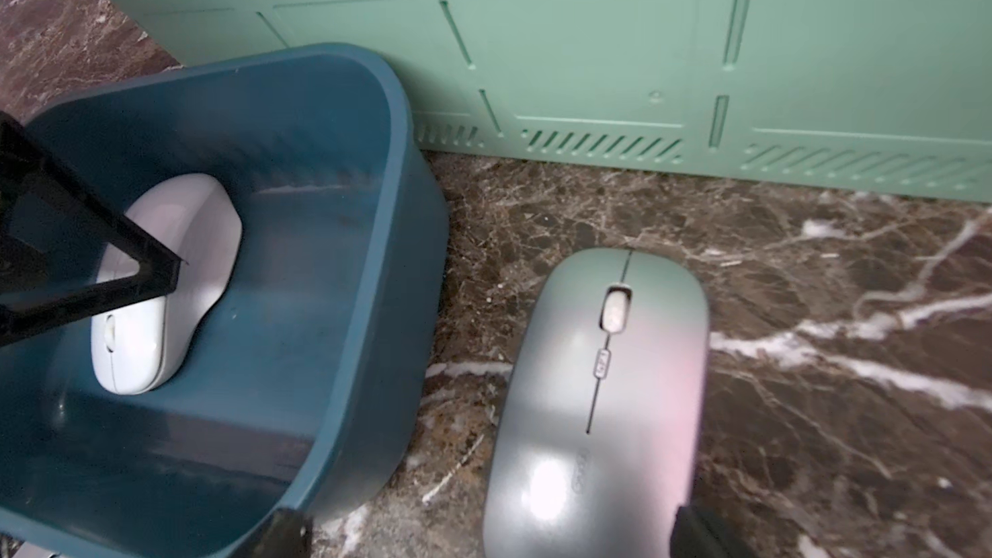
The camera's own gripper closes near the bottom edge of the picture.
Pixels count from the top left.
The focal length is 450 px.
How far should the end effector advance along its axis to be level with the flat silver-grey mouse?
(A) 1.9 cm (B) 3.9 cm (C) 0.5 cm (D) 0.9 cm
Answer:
B
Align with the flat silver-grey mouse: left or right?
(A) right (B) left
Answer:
A
